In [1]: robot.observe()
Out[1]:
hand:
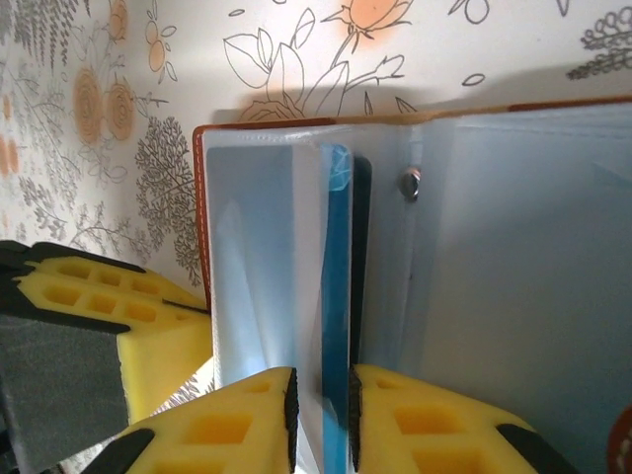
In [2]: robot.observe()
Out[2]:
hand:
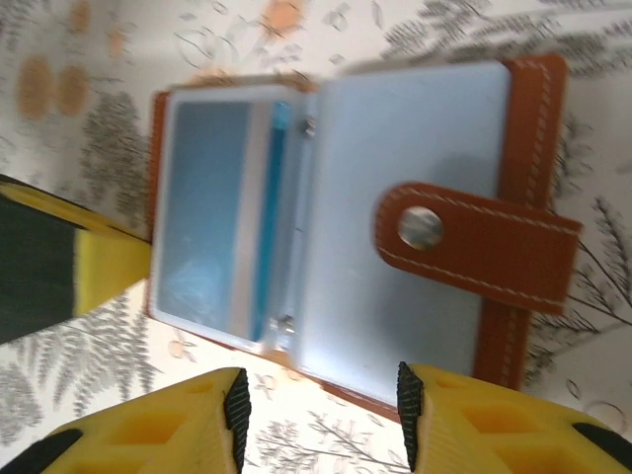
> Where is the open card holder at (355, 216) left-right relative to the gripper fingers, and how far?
Right by 11 mm.
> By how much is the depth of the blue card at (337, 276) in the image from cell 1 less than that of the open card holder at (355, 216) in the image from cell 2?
25 mm.
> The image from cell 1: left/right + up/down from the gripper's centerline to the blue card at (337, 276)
Right by 3 mm; up by 23 mm.
